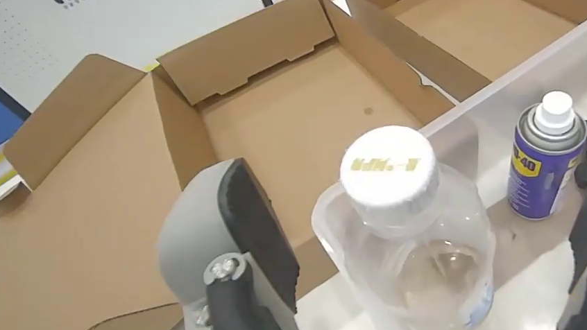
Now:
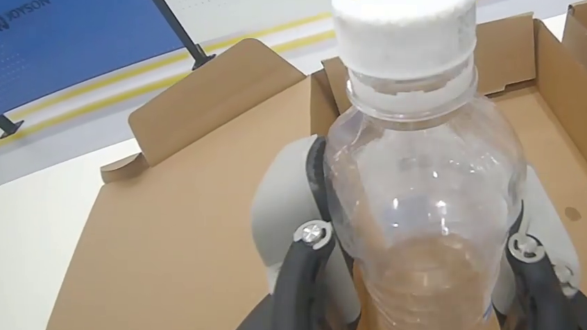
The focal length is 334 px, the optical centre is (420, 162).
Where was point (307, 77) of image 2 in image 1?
[147, 74]
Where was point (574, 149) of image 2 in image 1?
[367, 74]
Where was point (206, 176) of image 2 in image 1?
[84, 172]
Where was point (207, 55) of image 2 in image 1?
hidden
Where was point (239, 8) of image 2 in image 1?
hidden
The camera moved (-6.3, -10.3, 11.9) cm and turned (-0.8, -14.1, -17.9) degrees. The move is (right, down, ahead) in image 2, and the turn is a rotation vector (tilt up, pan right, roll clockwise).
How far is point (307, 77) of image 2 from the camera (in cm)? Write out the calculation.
In image 1: (147, 74)
Lens distortion: too large to triangulate
Depth ≈ 30.0 cm
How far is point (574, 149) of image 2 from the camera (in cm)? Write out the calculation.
In image 1: (367, 74)
Lens distortion: small
With the camera's turn undone = (367, 74) rotated by (0.8, 14.1, 17.9) degrees = (479, 70)
Parallax in x = 479 - 574 = -95 px
Pixels from centre = 479 - 420 = 59 px
Depth = (focal length · move right - pixels from centre · move ahead) / parallax = (334 · (-6.3) - 59 · 11.9) / (-95) = (-2104.2 - 702.1) / (-95) = -2806.3 / (-95) = 29.5 cm
